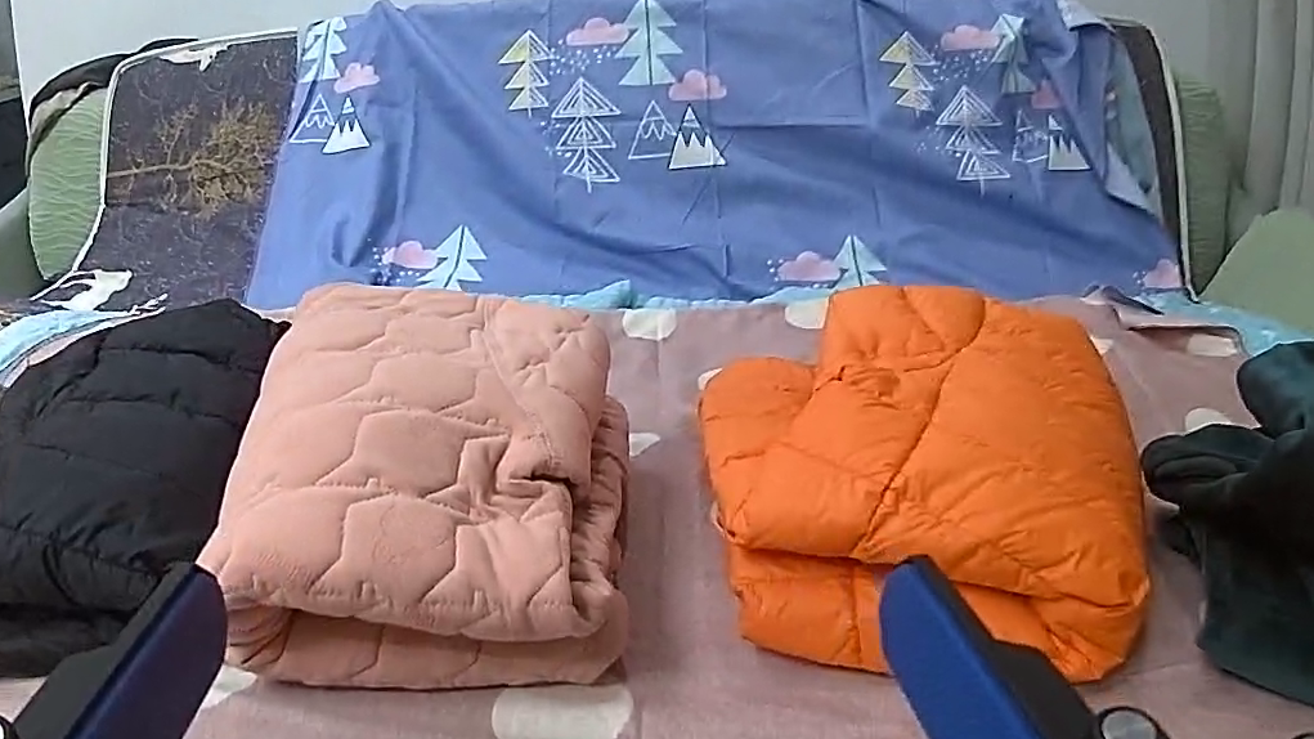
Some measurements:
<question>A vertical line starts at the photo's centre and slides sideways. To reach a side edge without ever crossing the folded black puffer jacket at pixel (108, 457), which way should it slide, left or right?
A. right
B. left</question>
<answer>A.</answer>
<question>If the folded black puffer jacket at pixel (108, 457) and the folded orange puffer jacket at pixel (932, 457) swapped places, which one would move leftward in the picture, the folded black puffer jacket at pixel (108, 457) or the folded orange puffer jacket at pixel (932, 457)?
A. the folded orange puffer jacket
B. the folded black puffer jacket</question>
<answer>A.</answer>
